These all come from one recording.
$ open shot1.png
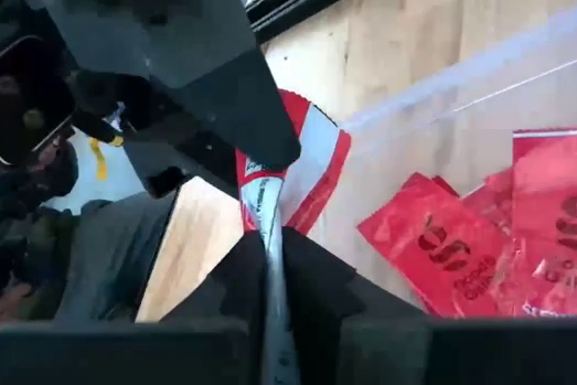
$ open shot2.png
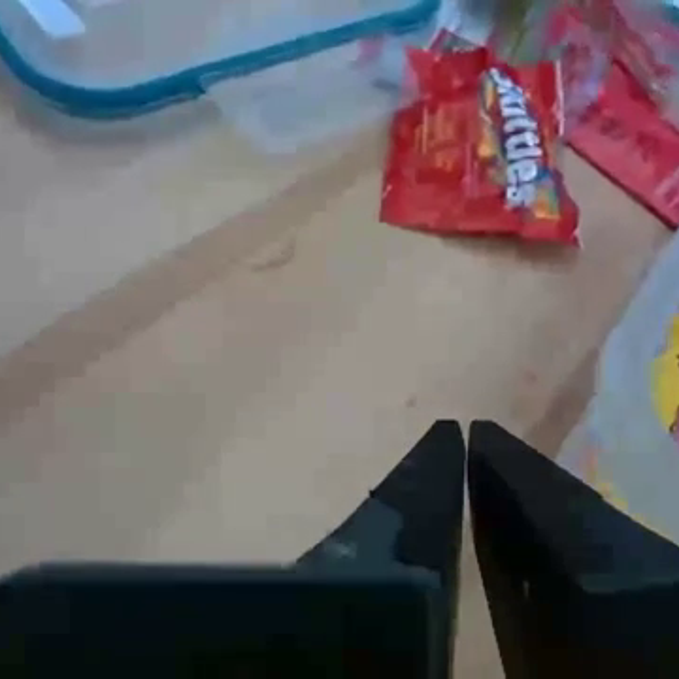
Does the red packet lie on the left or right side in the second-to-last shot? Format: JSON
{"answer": "right"}

